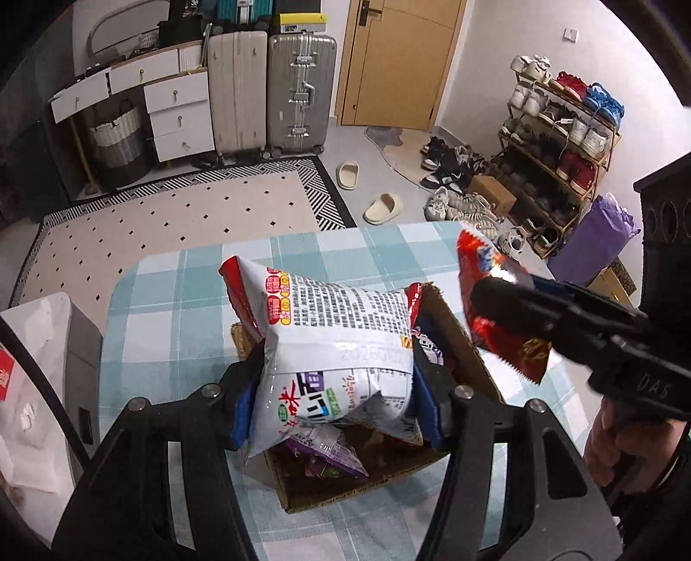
point (319, 164) camera depth (feet): 4.7
distance from camera to the beige dotted rug seen at (173, 216) (feet): 3.5
the tabletop seen at (173, 302) depth from viewpoint (feet): 1.1
wooden door (x, y): (397, 61)
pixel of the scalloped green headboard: Not in frame
